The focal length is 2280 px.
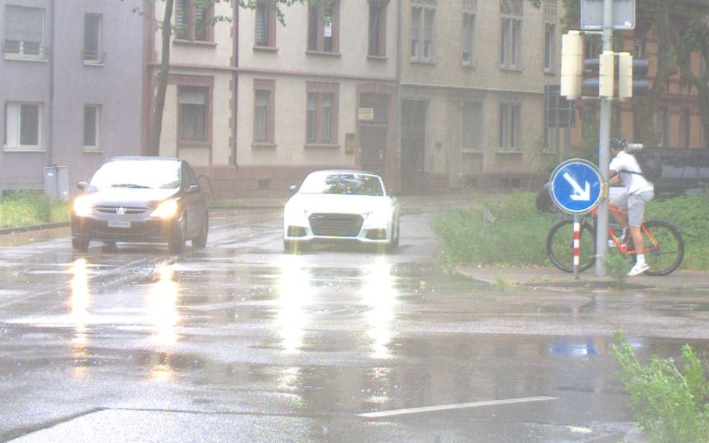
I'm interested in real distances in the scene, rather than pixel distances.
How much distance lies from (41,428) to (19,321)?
671 centimetres

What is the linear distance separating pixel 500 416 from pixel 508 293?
4.84ft

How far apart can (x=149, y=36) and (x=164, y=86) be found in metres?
1.72

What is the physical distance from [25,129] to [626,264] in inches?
1661

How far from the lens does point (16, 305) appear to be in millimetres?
19949

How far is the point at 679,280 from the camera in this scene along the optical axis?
27.5 meters

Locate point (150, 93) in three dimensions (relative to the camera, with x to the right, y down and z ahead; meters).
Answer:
(-6.49, -4.03, 72.24)

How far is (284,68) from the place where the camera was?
78909 mm

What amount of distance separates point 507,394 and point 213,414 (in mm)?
15520

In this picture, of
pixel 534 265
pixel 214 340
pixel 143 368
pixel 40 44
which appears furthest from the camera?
pixel 40 44

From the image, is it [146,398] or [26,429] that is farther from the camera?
[146,398]

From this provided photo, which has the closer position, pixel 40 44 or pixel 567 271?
pixel 567 271

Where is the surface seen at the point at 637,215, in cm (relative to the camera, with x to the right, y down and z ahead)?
(381, -8, 3069)

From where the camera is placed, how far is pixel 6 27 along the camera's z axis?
2599 inches

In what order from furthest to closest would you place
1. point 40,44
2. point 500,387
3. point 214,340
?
1. point 40,44
2. point 500,387
3. point 214,340

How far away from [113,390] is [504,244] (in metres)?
19.7

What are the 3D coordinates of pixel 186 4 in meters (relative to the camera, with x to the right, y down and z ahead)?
(-5.44, -6.99, 73.60)

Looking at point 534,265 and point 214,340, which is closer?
point 214,340

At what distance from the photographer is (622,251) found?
2985 cm

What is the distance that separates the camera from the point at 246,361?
1533 centimetres

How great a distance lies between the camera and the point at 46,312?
64.1 ft

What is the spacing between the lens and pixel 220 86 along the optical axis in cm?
7574

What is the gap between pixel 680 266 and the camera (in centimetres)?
3194
